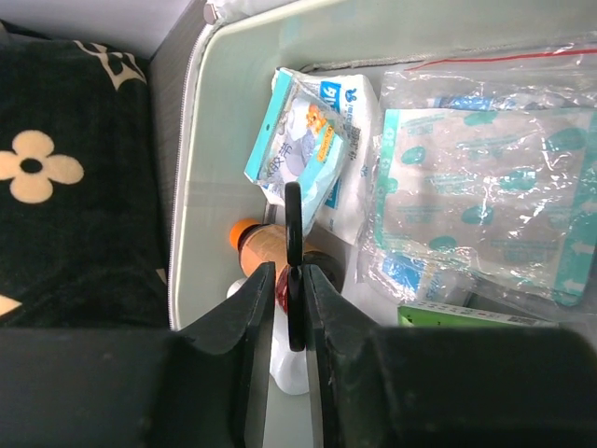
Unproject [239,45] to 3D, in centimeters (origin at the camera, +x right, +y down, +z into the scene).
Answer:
(-3.4, -11.3, 22.6)

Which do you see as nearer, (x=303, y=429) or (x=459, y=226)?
(x=459, y=226)

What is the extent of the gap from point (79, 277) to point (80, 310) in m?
0.043

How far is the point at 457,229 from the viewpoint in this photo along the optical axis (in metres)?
0.152

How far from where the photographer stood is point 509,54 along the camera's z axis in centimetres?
14.2

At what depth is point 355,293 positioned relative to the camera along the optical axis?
22.0 centimetres

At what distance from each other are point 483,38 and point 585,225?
7.9 centimetres

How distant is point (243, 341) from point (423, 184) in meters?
0.120

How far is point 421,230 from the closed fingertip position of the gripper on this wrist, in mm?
64

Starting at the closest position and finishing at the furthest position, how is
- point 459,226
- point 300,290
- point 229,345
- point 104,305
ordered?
point 229,345 → point 300,290 → point 459,226 → point 104,305

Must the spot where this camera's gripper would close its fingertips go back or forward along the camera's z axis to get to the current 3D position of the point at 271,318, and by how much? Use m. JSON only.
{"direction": "back", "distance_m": 0.029}

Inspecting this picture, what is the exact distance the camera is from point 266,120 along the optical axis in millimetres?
261

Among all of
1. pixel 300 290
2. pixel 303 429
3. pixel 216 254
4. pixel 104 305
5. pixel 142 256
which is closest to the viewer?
pixel 300 290

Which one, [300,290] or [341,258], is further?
[341,258]

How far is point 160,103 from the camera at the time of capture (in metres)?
0.616

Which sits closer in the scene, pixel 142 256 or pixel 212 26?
pixel 212 26

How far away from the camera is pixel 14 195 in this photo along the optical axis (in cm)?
46.8

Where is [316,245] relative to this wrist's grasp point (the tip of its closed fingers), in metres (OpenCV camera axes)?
(0.017, -0.007, 0.093)

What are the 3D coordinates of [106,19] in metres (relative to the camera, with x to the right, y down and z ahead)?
(-0.290, -0.325, 0.564)

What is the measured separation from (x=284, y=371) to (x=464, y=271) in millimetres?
121

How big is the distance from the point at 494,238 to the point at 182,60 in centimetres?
51.7

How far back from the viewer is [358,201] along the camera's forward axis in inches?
8.01

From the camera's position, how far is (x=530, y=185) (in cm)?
13.1

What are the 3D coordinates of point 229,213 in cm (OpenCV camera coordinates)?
(-5.0, -1.2, 28.6)

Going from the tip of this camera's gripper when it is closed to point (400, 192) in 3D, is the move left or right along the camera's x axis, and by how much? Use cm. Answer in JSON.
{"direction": "right", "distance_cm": 5.2}

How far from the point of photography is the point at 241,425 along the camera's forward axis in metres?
0.069

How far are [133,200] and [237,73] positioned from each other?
0.383 meters
